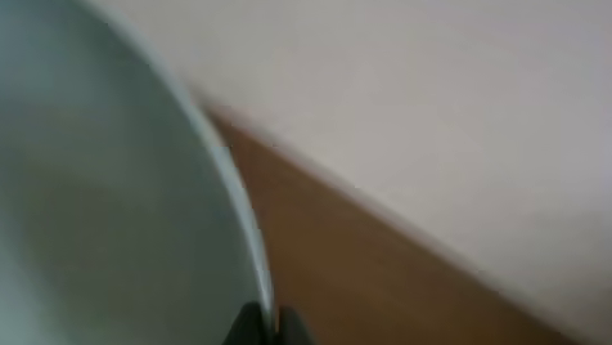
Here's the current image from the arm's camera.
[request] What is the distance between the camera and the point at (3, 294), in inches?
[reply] 4.6
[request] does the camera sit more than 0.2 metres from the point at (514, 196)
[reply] yes
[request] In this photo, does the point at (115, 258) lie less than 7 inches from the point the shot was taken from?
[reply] yes
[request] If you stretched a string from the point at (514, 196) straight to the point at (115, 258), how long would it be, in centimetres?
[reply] 55.4
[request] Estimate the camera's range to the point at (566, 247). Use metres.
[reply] 0.628
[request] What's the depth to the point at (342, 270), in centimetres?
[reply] 49.1
